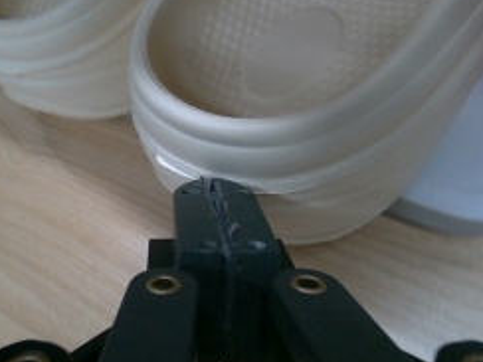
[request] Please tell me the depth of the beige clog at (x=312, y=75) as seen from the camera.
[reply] 12 centimeters
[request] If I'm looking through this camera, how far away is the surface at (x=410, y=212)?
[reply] 14 centimeters
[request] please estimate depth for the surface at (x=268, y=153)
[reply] 9 centimeters
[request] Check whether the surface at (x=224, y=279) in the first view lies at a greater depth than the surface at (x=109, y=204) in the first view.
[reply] no
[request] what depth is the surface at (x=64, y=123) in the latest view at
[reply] 19 centimeters
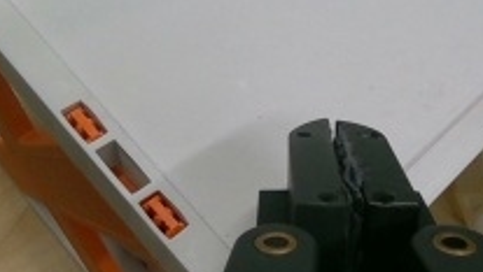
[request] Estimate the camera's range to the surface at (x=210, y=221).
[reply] 10 centimeters
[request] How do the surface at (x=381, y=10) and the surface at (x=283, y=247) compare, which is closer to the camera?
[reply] the surface at (x=283, y=247)
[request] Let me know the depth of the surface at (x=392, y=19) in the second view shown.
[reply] 14 centimeters
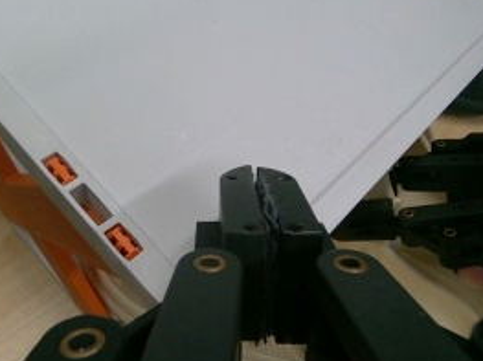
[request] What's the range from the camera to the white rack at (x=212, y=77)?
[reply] 14 centimeters
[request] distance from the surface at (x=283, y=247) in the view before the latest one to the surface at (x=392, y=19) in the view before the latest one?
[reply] 9 centimeters
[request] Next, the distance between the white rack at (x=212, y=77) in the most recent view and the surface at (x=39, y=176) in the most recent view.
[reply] 6 centimeters
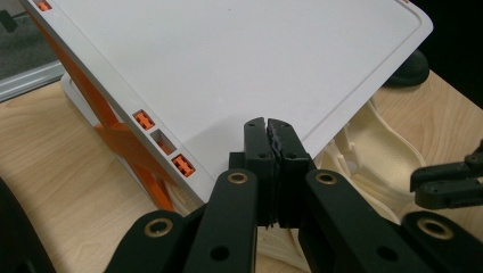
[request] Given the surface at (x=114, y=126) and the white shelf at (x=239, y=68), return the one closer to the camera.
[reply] the white shelf at (x=239, y=68)
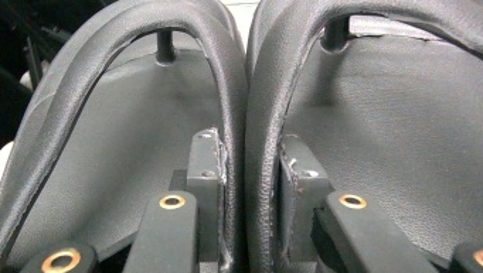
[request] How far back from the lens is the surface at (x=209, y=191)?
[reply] 8 centimeters
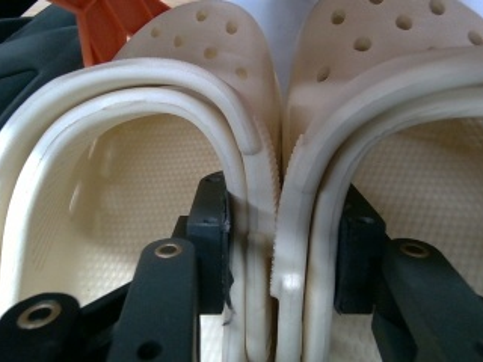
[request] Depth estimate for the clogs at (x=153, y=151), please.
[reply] 17 centimeters
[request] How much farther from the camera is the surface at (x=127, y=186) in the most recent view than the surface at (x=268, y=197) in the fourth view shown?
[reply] 9 centimeters
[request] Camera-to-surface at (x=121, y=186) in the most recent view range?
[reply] 17 centimeters
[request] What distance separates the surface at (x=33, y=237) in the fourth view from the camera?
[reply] 21 centimeters
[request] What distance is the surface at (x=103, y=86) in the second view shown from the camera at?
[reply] 12 centimeters
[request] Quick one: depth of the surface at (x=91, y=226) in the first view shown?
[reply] 16 centimeters
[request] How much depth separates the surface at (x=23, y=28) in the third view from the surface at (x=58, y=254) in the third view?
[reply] 6 centimeters
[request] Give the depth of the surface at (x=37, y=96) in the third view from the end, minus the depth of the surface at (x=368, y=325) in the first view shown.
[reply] 22 centimeters
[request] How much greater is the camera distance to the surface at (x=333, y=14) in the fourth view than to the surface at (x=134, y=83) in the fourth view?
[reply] 6 centimeters
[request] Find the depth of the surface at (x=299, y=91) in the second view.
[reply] 13 centimeters
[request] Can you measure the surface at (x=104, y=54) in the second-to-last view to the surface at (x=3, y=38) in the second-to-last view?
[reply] 144 centimeters
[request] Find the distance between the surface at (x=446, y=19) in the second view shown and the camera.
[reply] 15 centimeters
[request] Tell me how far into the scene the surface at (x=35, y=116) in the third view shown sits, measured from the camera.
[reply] 11 centimeters
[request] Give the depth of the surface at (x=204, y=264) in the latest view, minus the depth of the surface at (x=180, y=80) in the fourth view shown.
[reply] -5 centimeters
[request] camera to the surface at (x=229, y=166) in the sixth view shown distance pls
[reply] 9 centimeters
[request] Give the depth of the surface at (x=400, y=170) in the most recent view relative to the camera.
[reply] 13 centimeters
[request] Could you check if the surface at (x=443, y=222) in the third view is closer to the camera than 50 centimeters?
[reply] yes
